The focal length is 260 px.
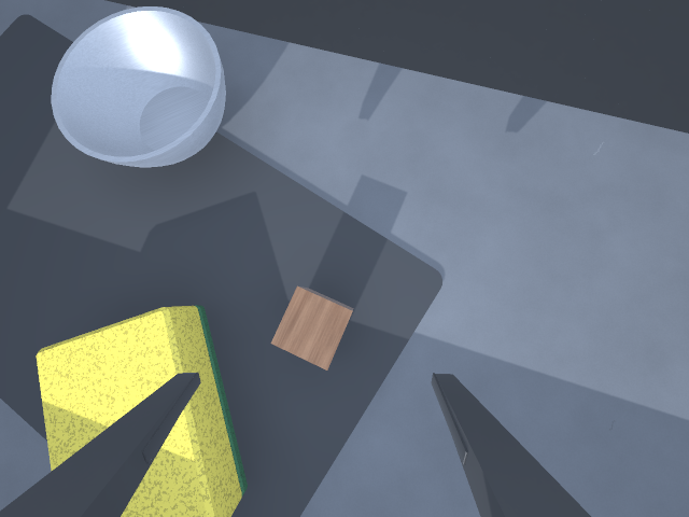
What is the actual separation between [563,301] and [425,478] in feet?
0.43

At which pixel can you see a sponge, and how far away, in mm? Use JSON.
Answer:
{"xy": [126, 376], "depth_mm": 124}

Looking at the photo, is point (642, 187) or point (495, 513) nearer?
point (495, 513)

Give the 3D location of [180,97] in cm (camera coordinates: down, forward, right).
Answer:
(-11.3, 17.9, -11.5)

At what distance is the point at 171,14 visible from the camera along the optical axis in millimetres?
151

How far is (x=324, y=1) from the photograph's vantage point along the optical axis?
1.16 metres

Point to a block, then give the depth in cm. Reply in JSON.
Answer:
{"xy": [312, 326], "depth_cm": 12.6}

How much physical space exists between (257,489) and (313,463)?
0.113 ft

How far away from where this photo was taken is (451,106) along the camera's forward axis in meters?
0.17

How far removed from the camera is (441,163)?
0.17 meters

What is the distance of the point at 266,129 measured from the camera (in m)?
0.18

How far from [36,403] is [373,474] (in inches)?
8.18

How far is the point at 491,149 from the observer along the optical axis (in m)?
0.17

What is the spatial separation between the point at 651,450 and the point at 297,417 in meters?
0.20

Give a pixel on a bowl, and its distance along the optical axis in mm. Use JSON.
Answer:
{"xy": [140, 88], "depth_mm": 176}

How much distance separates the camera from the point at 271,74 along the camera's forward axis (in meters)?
0.19

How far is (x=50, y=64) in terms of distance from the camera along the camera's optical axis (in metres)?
0.19

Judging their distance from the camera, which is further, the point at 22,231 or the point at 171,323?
the point at 22,231

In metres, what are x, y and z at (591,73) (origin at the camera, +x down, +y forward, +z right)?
(-0.756, 1.049, 1.012)

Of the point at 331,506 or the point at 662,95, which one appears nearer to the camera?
the point at 331,506
